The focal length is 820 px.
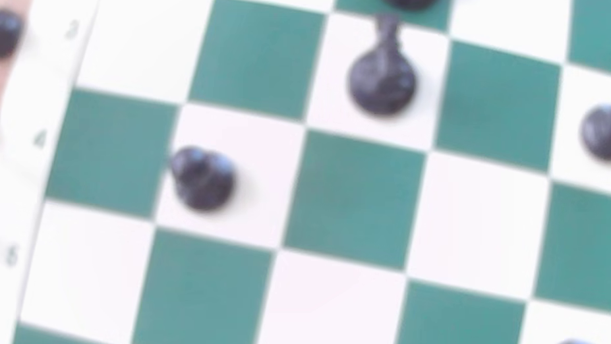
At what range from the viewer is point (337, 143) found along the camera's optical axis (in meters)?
0.239

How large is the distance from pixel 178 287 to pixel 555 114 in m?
0.124

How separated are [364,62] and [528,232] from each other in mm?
69

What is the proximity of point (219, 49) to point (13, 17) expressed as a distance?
0.228 feet

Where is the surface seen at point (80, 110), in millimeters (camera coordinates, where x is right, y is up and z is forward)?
(-70, 20, 244)

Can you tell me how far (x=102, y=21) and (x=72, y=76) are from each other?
0.020m

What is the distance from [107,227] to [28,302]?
3.4 cm

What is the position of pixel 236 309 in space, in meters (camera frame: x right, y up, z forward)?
(-0.020, -0.039, 0.230)

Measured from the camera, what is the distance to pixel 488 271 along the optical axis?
230mm

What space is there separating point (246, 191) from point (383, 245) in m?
0.043

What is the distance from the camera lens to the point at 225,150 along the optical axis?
240mm

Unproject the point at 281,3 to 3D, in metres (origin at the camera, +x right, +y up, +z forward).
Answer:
(-0.008, 0.053, 0.249)

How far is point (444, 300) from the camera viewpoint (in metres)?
0.229

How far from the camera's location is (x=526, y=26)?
246 mm

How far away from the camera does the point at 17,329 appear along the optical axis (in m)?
0.232

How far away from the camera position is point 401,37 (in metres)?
0.246

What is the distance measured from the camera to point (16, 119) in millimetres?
245

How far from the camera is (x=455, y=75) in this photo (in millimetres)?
243
